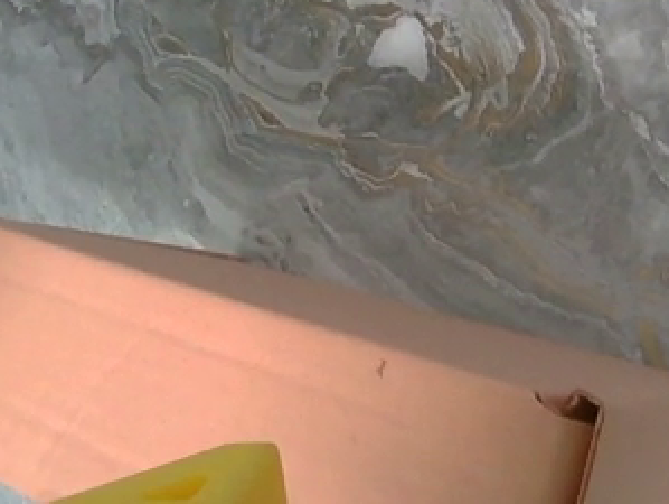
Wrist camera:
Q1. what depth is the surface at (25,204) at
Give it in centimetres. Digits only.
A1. 34.2

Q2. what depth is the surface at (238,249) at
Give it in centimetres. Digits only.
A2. 28.0

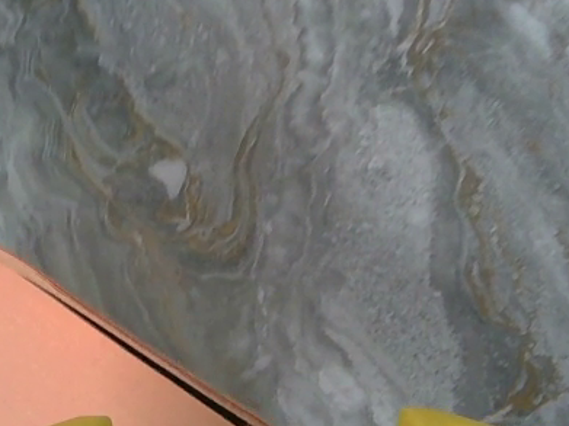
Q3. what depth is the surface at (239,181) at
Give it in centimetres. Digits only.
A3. 29.1

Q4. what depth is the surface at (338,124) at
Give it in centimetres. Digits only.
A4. 30.5

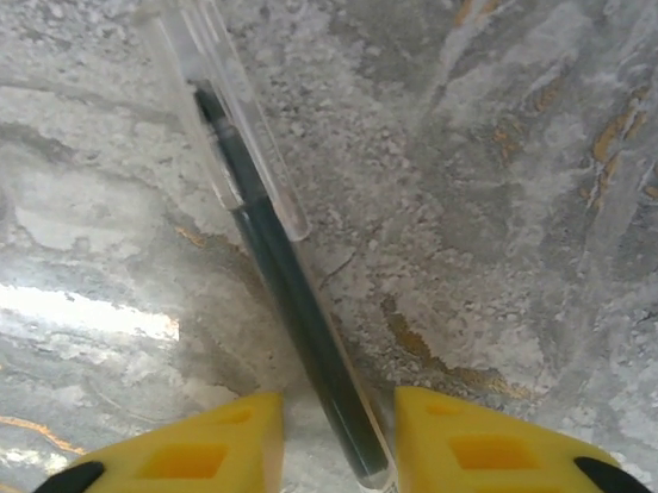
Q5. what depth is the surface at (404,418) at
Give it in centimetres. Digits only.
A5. 8.0

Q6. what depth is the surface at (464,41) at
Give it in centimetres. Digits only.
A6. 7.1

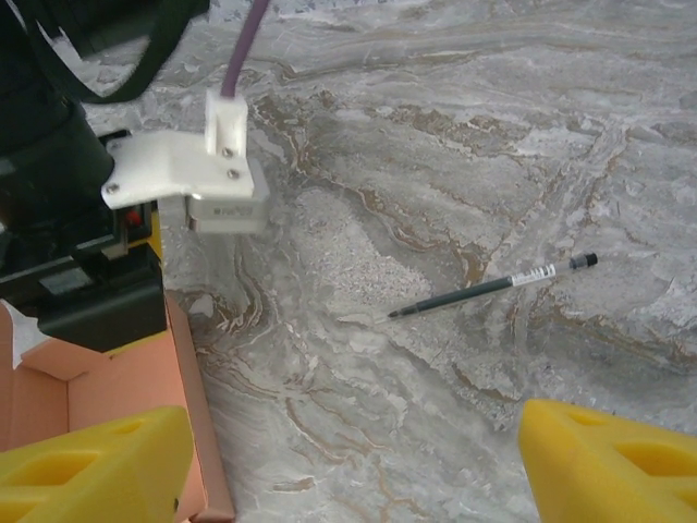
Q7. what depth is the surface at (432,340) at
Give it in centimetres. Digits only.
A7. 26.2

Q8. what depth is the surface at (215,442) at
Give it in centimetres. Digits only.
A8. 25.8

